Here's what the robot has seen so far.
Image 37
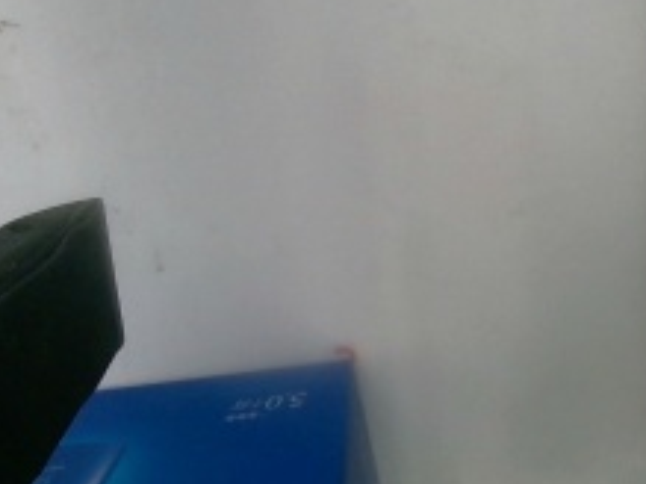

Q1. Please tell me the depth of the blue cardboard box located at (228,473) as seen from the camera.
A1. 24.5 cm, roughly.

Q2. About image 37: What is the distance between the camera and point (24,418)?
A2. It's 7.4 cm away.

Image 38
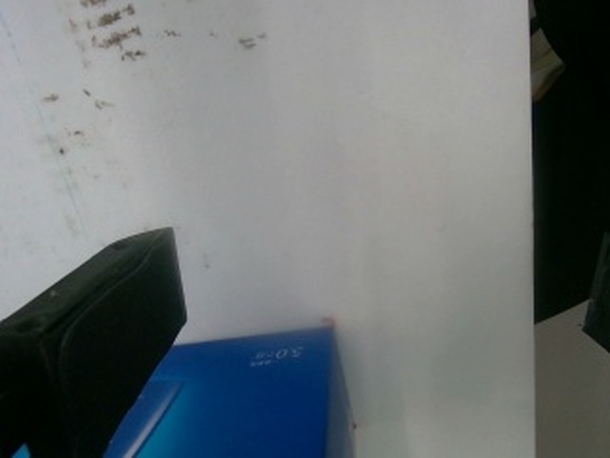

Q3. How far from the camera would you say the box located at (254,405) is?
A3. About 23.1 cm from the camera.

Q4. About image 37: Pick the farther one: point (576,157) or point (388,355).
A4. The more distant is point (388,355).

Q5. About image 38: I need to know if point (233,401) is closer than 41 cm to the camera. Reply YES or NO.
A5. YES

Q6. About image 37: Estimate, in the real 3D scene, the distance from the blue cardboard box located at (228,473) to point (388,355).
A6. That's roughly 9.3 cm.

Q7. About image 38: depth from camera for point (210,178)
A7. Its depth is about 27.1 cm.

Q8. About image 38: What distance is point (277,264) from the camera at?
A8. The depth is 28.5 cm.

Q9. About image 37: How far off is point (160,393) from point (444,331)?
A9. That's roughly 13.5 cm.

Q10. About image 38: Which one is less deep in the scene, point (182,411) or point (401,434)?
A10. Point (182,411) is closer.

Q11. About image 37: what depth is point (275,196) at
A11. That's 27.9 cm.

